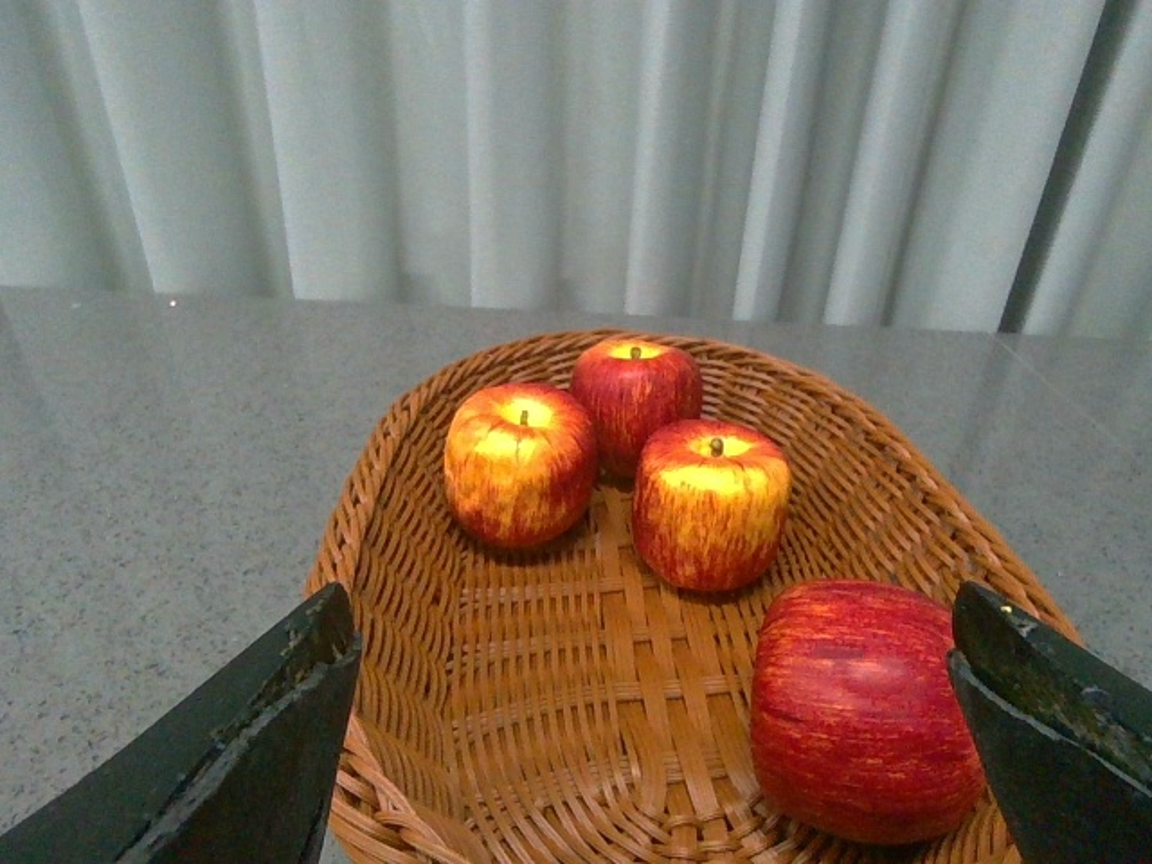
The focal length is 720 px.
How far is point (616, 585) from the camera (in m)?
0.313
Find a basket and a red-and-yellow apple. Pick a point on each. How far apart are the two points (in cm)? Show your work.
Basket: at (549, 711), depth: about 25.3 cm
Red-and-yellow apple: at (522, 467), depth: about 29.3 cm
Gap in the image plane: about 8.6 cm
Depth gap = 29.3 - 25.3 = 4.0 cm
Straight-line distance = sqrt(gap in the image plane^2 + depth gap^2) = sqrt(8.6^2 + 4.0^2) = 9.5 cm
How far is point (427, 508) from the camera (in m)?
0.315
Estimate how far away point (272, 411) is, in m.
0.466
